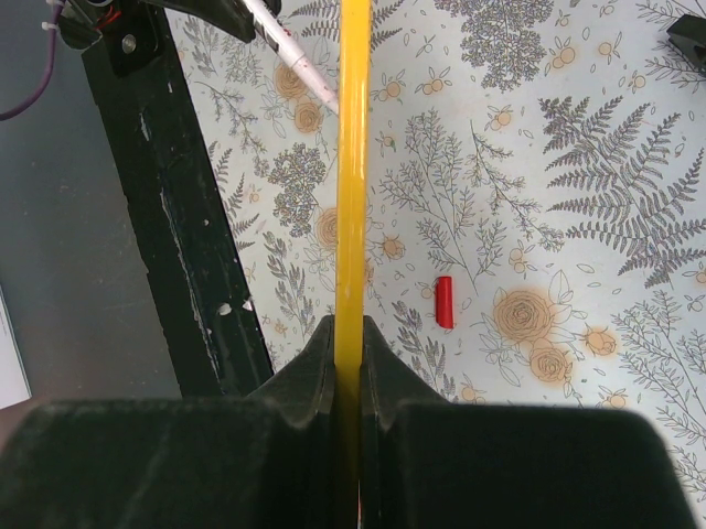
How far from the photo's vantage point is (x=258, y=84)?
40.9cm

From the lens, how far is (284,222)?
0.408 m

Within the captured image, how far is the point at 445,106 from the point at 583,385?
0.240 metres

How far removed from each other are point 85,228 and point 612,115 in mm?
545

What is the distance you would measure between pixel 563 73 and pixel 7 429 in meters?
0.771

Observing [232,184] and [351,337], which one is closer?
[351,337]

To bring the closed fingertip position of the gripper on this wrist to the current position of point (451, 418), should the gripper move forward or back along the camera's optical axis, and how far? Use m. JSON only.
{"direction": "back", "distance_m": 0.115}

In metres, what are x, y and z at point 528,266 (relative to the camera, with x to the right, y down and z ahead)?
(0.134, -0.003, 0.331)

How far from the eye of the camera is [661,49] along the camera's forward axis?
11.48 inches

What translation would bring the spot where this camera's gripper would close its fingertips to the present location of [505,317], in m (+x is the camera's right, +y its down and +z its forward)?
(0.121, 0.019, 0.190)

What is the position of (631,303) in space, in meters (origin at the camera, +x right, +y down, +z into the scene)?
(0.199, 0.024, 0.307)

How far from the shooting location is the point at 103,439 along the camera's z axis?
0.107 feet

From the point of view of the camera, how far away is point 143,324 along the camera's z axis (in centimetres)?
48.3

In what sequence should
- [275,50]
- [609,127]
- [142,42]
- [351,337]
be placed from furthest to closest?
[142,42]
[609,127]
[275,50]
[351,337]

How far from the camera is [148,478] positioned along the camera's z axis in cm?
3.1

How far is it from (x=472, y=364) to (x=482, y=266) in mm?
80

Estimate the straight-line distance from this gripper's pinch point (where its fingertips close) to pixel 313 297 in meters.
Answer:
0.254

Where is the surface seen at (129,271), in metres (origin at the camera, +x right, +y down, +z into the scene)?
(-0.252, 0.002, 0.486)

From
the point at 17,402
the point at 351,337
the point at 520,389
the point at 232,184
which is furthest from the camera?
the point at 17,402

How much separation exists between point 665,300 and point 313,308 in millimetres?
275

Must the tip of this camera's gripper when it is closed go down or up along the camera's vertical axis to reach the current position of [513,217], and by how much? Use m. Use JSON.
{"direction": "up", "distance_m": 0.059}

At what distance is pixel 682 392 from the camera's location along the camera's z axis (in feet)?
0.980

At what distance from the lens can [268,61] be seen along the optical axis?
1.325 feet

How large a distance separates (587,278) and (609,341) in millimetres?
48

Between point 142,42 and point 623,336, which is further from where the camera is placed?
point 142,42

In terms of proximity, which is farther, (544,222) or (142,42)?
(142,42)

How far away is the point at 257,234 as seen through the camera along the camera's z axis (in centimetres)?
42.0
